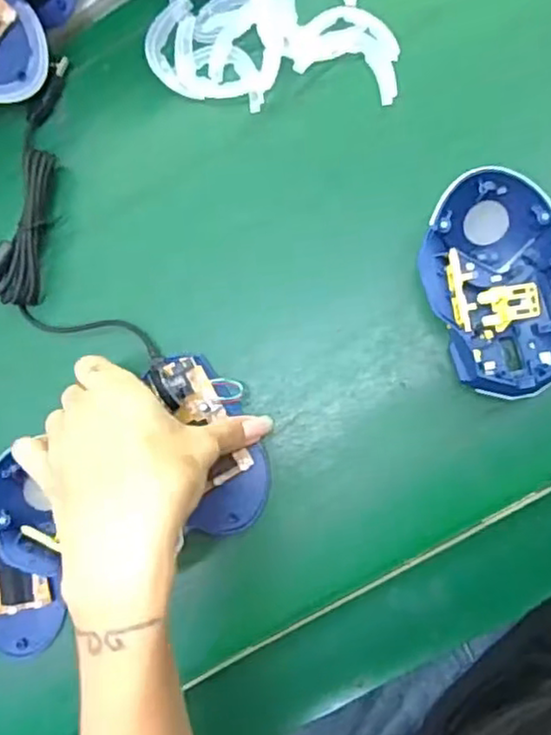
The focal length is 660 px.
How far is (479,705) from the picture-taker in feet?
1.408

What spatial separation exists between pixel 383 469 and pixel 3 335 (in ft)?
0.888

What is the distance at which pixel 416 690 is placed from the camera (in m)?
0.428

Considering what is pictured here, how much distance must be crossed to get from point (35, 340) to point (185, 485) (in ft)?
0.659

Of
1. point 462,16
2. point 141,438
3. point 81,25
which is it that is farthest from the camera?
point 81,25

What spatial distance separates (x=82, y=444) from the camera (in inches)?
13.28

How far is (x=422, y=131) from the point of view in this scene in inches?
15.73

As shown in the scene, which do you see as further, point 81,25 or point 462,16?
point 81,25

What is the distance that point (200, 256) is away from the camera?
0.434 m

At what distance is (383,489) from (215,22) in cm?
30.6

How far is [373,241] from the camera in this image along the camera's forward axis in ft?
1.336

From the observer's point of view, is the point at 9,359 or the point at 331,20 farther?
the point at 9,359

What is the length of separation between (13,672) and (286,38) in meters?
0.430

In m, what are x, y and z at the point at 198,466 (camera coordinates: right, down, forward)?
(-0.038, 0.049, 0.330)

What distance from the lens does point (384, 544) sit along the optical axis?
388 millimetres

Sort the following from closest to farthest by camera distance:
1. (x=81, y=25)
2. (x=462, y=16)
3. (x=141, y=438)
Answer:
(x=141, y=438) → (x=462, y=16) → (x=81, y=25)

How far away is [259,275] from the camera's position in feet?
1.403

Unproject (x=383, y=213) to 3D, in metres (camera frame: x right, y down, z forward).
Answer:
(0.067, -0.094, 0.406)

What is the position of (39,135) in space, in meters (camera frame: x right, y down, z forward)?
(-0.152, -0.150, 0.434)

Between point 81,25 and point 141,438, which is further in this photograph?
point 81,25

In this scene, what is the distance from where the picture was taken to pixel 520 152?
1.277 ft

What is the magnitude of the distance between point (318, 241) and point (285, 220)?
0.025 meters

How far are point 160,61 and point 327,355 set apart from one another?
8.45 inches
